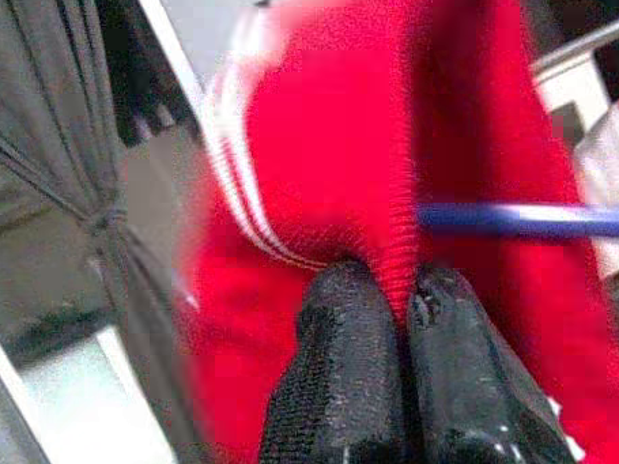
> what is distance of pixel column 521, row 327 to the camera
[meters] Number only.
0.123
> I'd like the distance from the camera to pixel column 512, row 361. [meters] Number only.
0.064
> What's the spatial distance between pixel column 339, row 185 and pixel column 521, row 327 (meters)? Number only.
0.061
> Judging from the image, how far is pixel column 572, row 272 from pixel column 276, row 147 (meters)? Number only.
0.071
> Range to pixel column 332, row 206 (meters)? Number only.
0.092
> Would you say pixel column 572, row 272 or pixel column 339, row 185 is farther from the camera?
pixel column 572, row 272
